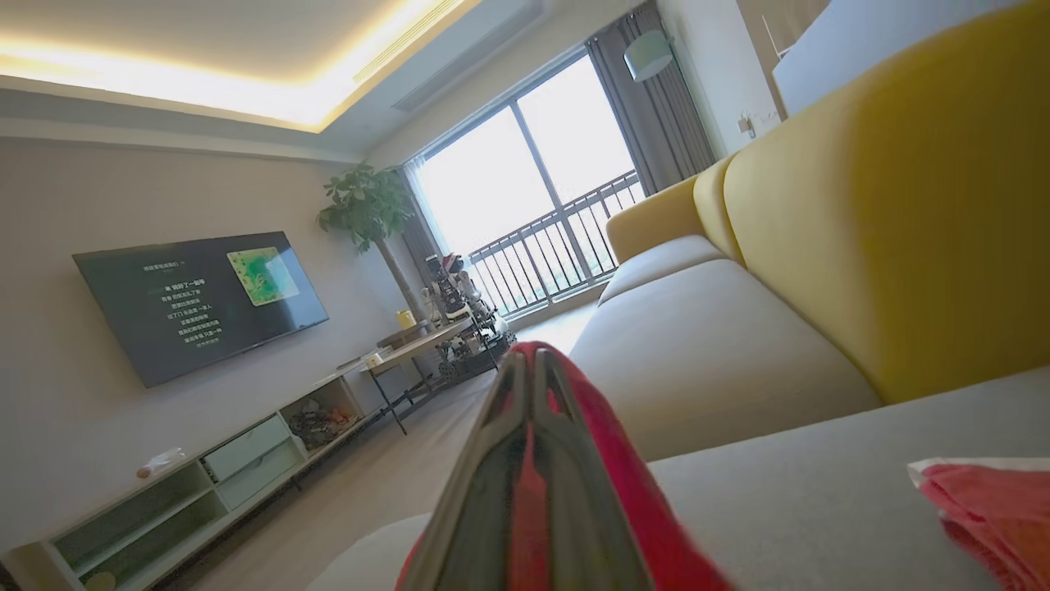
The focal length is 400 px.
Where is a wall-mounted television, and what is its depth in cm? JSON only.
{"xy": [201, 300], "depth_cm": 232.6}
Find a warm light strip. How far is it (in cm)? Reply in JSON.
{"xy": [164, 72], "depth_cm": 231.3}
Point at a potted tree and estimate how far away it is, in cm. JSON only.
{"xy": [366, 205], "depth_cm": 353.7}
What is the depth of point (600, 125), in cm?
375.9
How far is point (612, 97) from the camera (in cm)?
353.8
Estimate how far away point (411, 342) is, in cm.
327.4
